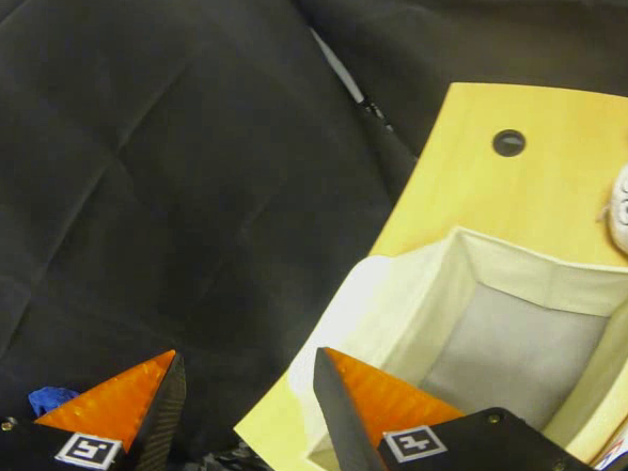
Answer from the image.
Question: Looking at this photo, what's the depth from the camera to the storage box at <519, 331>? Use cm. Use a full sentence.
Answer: From where the picture was taken, the storage box at <519, 331> is about 35.4 cm away.

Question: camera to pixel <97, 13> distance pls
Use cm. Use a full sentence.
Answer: The camera's distance to pixel <97, 13> comes out to 49.5 cm.

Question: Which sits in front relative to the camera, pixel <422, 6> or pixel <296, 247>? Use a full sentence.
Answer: When pixel <422, 6> and pixel <296, 247> are compared by distance to the camera, the closer is pixel <422, 6>.

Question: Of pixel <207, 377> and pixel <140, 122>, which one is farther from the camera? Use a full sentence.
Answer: When pixel <140, 122> and pixel <207, 377> are compared by camera distance, the farther is pixel <207, 377>.

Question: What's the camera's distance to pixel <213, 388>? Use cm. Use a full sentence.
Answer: Pixel <213, 388> has a depth from the camera of 95.1 cm.

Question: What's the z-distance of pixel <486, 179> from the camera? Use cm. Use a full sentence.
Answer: As far as I can tell, pixel <486, 179> is 49.9 cm from the camera.

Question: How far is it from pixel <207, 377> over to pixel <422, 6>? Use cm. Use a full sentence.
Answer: The 3D distance between pixel <207, 377> and pixel <422, 6> comes to 118.6 cm.

